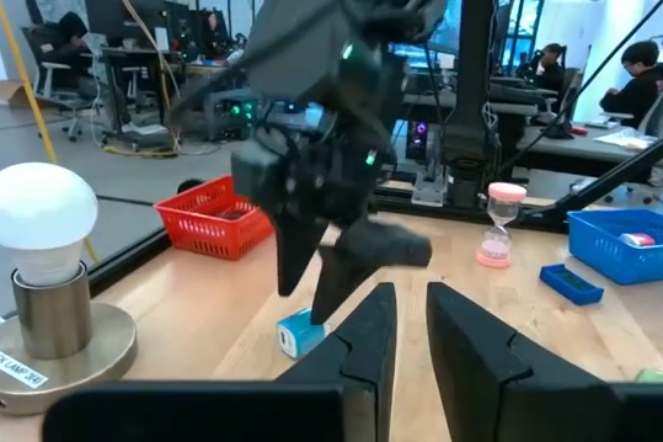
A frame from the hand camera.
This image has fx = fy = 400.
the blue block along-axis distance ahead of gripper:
0.170 meters
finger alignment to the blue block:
left by 0.069 meters, down by 0.130 meters
